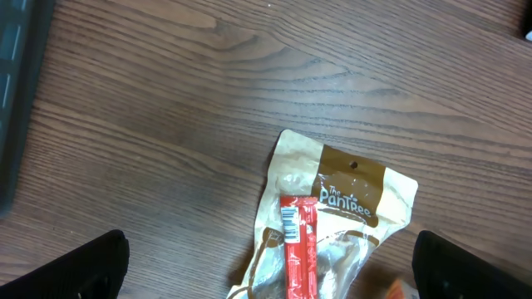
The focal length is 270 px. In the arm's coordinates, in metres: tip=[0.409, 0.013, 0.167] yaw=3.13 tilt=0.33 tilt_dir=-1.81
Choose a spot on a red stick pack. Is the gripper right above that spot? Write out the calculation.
Red stick pack: at (299, 244)
Where the gripper would land: (252, 160)
Error right in the image ~ 0.042 m
Error up in the image ~ -0.072 m
Image right, in the arm's axes = (cos(yaw), sin(yaw)) = (cos(3.13), sin(3.13)) = (-1.000, 0.012)
Image up, in the arm's axes = (-sin(yaw), cos(yaw)) = (-0.012, -1.000)
Move = error right * image right + error up * image up = 0.042 * (-1.000, 0.012) + (-0.072) * (-0.012, -1.000) = (-0.041, 0.073) m
Goal = tip + move = (0.409, 0.013) + (-0.041, 0.073) = (0.368, 0.086) m
Distance to move = sqrt((-0.041)**2 + 0.073**2) = 0.084 m
Lined up (within 0.02 m)? 0.084 >= 0.02, so no
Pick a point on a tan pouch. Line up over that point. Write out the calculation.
Tan pouch: at (354, 195)
Where the gripper would land: (252, 160)
Error right in the image ~ 0.095 m
Error up in the image ~ -0.030 m
Image right, in the arm's axes = (cos(yaw), sin(yaw)) = (cos(3.13), sin(3.13)) = (-1.000, 0.012)
Image up, in the arm's axes = (-sin(yaw), cos(yaw)) = (-0.012, -1.000)
Move = error right * image right + error up * image up = 0.095 * (-1.000, 0.012) + (-0.030) * (-0.012, -1.000) = (-0.095, 0.031) m
Goal = tip + move = (0.409, 0.013) + (-0.095, 0.031) = (0.314, 0.044) m
Distance to move = sqrt((-0.095)**2 + 0.031**2) = 0.100 m
Lined up before the move (within 0.02 m)? 0.100 >= 0.02, so no
